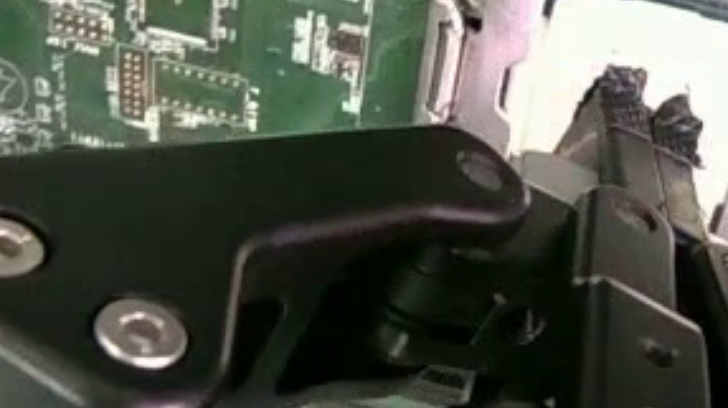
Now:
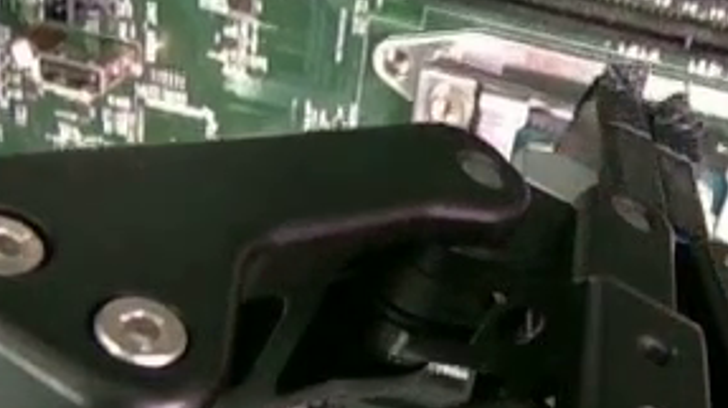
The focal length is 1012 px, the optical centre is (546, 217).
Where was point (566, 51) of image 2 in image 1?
out of view
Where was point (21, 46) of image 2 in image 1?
out of view
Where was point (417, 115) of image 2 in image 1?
out of view
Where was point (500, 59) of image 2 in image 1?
out of view
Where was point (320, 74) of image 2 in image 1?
out of view
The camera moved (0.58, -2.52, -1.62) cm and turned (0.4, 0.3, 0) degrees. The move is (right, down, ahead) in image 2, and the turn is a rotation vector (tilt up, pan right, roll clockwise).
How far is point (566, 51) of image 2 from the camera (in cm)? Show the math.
Match in image 1: out of view, so can't triangulate
Depth: about 19.1 cm
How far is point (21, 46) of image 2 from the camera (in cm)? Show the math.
Match in image 1: out of view, so can't triangulate
Depth: about 19.5 cm
